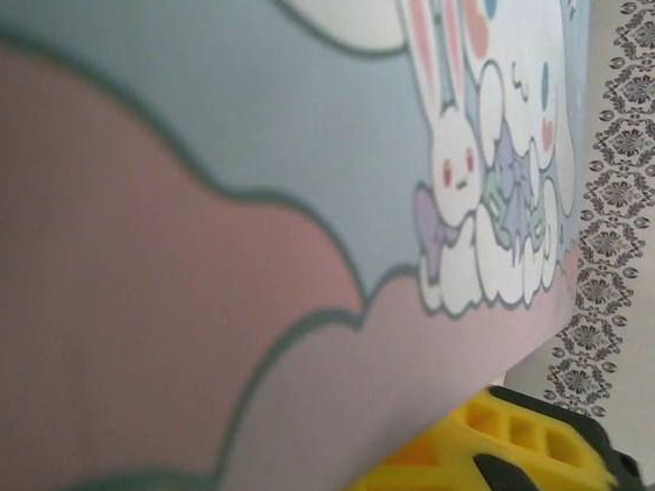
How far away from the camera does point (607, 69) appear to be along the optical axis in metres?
0.543

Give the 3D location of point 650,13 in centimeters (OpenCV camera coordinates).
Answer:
(35.9, -25.8, 51.8)

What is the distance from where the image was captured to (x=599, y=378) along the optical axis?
57.8 cm

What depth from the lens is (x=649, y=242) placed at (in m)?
0.537

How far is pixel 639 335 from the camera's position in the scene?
1.809 feet

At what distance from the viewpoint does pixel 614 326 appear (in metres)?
0.564

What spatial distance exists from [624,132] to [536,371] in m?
0.314

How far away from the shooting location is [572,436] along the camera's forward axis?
14.0 cm

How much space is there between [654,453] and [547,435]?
0.554 meters

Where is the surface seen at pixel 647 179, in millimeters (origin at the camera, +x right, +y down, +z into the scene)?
(364, -75, 533)

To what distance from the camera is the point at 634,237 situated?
1.788 feet

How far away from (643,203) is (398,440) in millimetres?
588

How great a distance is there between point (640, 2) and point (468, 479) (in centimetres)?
64.4

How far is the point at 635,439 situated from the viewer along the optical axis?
22.22 inches
